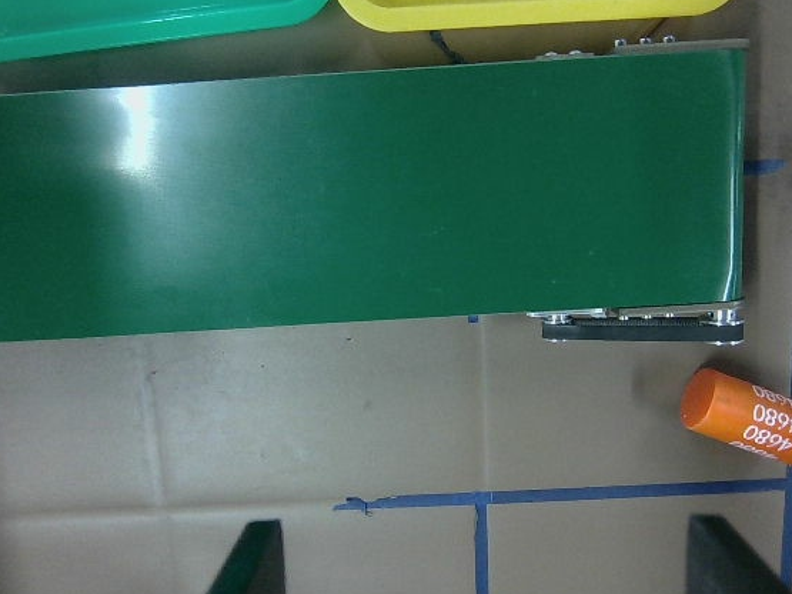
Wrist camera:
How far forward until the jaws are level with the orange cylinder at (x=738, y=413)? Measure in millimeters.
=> 292
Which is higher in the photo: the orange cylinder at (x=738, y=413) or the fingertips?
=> The orange cylinder at (x=738, y=413).
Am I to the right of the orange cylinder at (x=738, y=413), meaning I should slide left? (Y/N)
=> N.
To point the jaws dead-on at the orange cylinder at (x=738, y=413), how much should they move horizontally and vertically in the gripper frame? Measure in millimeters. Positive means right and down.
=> (199, 53)
